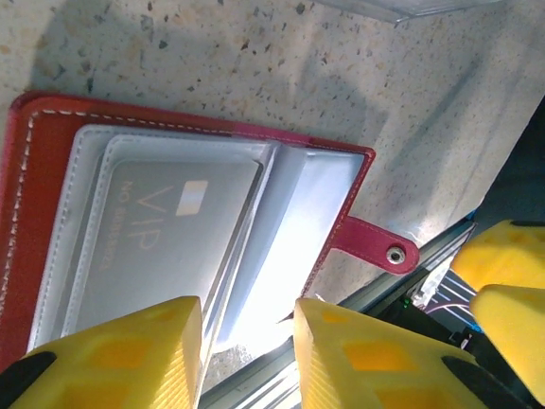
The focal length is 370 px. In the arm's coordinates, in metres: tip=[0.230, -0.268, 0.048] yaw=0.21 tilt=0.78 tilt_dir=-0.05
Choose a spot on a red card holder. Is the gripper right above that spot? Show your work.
Red card holder: pixel (45, 120)
Where the gripper would land: (175, 248)
Error right in the picture ≈ -0.021 m
Error up in the picture ≈ 0.050 m
Picture right, in the arm's axes = (cos(yaw), sin(yaw)) = (cos(0.21), sin(0.21)) = (0.978, 0.208)
Picture up, in the arm's axes = (-sin(yaw), cos(yaw)) = (-0.208, 0.978)
Move = error right * picture right + error up * picture up = -0.021 * (0.978, 0.208) + 0.050 * (-0.208, 0.978) = (-0.031, 0.045) m
Target = tip + move = (0.230, -0.268) + (-0.031, 0.045) = (0.199, -0.223) m
Distance to move = sqrt((-0.031)^2 + 0.045^2) = 0.055 m
Lined up (within 0.02 m)? 0.055 >= 0.02, so no
